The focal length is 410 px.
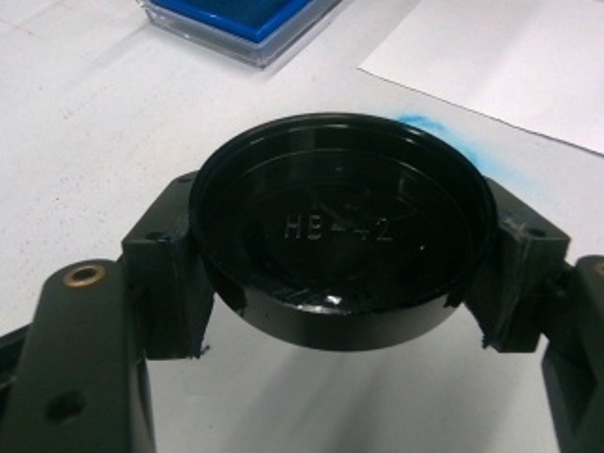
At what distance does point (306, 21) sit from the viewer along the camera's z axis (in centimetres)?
21.9

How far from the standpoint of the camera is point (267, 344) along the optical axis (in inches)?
5.25

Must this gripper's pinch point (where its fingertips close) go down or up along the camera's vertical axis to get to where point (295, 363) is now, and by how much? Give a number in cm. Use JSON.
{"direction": "down", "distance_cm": 4.8}

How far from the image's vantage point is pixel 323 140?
0.111 meters

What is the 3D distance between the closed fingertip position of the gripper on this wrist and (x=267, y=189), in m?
0.016

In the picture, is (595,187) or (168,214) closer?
(168,214)

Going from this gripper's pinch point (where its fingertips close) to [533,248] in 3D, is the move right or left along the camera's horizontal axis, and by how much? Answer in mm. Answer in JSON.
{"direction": "right", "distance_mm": 37}

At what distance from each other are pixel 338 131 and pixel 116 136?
0.127m

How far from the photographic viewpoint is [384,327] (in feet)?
0.239

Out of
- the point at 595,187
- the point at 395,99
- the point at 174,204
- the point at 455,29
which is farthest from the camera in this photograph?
the point at 455,29

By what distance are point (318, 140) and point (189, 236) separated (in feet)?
0.152

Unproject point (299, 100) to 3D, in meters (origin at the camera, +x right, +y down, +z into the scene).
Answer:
(-0.001, -0.059, 0.193)

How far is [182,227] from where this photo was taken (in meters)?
0.082

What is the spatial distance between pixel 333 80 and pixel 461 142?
69 millimetres

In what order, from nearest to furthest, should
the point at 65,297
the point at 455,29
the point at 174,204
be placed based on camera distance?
the point at 65,297, the point at 174,204, the point at 455,29

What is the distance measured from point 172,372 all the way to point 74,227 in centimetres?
7.6

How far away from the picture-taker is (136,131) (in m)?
0.192

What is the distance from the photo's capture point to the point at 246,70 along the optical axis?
0.209 metres

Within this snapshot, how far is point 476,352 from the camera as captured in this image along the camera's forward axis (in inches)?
4.96

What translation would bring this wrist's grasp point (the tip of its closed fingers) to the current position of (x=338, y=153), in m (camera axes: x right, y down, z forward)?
(0.004, -0.015, 0.005)

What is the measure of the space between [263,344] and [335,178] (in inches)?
2.37

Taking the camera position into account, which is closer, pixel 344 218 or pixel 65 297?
pixel 65 297

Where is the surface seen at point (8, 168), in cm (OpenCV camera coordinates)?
(-13.3, -2.6, 18.6)

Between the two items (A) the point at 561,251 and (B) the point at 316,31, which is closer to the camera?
(A) the point at 561,251

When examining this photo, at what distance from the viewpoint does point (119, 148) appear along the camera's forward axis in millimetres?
187

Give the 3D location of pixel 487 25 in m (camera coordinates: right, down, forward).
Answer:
(0.097, -0.105, 0.212)

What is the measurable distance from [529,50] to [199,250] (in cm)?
19.8
